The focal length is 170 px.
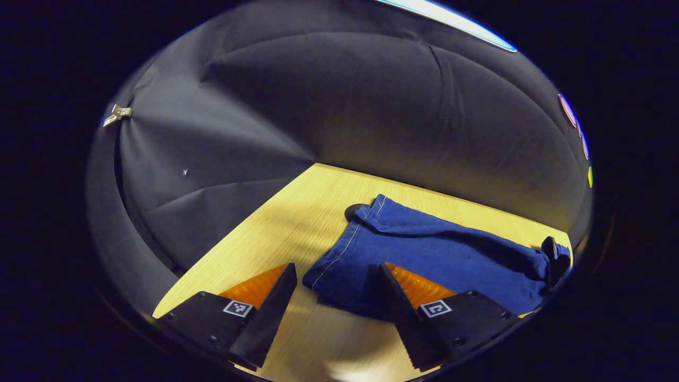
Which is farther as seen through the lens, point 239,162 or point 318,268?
point 239,162

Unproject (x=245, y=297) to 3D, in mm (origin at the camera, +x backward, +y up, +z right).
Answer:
(-75, -72, -57)

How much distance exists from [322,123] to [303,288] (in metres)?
0.27

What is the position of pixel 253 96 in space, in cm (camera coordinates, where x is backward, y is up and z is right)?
(-22.8, 19.7, -15.0)

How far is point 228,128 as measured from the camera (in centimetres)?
26.4

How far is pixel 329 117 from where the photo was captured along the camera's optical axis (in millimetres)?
247

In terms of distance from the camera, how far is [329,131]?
0.895 feet

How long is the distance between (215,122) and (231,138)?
5.6 cm

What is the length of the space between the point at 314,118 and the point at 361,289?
283 mm

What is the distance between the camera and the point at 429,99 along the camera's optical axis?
0.17 meters

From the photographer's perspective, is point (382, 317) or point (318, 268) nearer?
point (382, 317)

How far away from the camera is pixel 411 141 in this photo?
0.24 meters

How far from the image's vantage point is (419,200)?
0.29m

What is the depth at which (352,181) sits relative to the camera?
32.4cm

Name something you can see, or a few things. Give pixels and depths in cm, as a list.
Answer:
- wooden table (297, 212): 24.2 cm

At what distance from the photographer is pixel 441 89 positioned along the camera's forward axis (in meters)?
0.15

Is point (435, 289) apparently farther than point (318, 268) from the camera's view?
No

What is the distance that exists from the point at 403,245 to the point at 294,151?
274 mm
